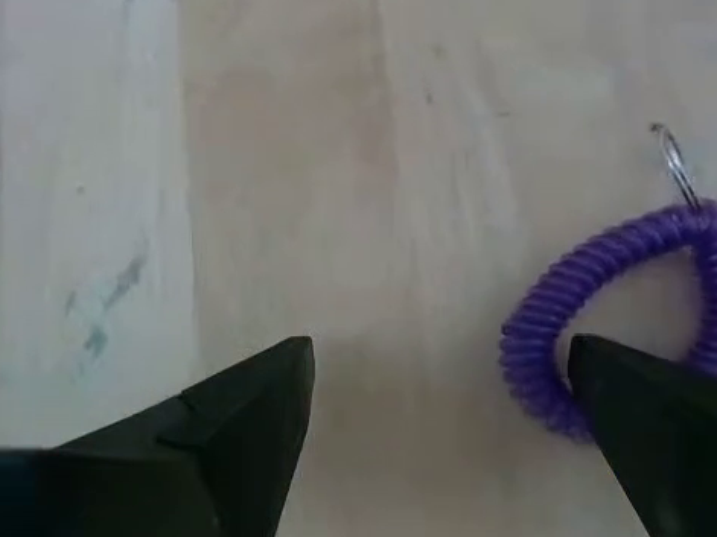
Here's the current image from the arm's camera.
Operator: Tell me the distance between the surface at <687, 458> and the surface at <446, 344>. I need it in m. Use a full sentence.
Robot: Going straight from the surface at <687, 458> to the surface at <446, 344> covers 0.055 meters.
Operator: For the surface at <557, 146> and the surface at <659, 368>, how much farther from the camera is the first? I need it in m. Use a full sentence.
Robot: Seen from the camera, the surface at <557, 146> lies further off than the surface at <659, 368> by about 0.040 meters.
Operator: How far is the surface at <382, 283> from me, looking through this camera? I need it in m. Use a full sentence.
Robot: The distance between the lens and the surface at <382, 283> is 0.119 meters.
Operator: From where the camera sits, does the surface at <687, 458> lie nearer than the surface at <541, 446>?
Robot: yep
